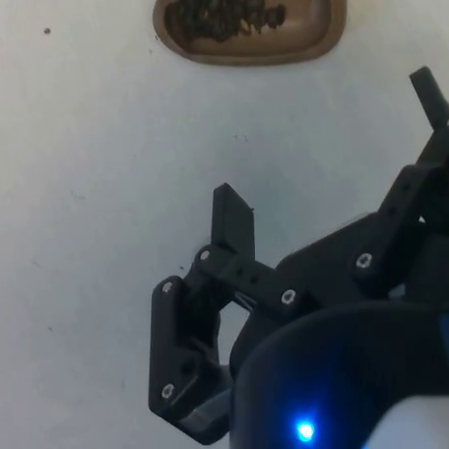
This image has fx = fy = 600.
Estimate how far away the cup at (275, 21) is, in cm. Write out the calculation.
Physical size ~ 9.5 cm
Edges: (153, 21), (345, 21)
Size in pixels = 345 - 153 = 192 px
Distance = focal length * physical size / size in pixels = 600 * 9.5 / 192 = 29.7 cm
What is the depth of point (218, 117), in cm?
35.5
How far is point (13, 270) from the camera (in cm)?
44.0
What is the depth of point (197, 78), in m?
0.339
